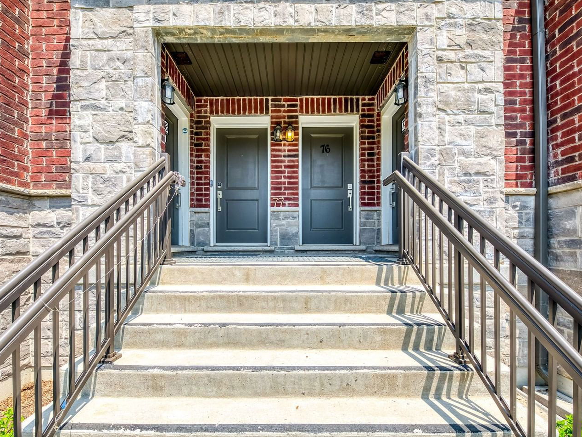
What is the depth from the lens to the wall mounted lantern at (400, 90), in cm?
393.2
